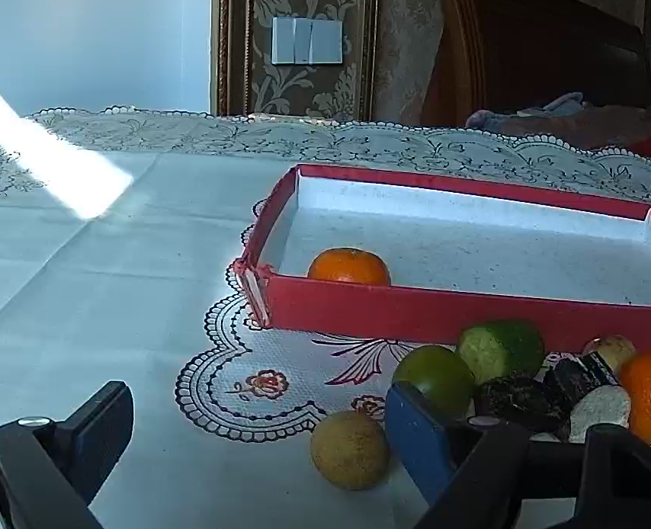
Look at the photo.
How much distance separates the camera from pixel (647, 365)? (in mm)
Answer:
223 mm.
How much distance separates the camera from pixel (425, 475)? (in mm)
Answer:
115 mm.
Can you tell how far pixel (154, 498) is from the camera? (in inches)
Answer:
7.0 in.
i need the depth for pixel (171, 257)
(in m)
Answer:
0.350 m.
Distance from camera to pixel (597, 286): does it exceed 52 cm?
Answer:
No.
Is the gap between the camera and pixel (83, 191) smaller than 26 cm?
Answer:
No.
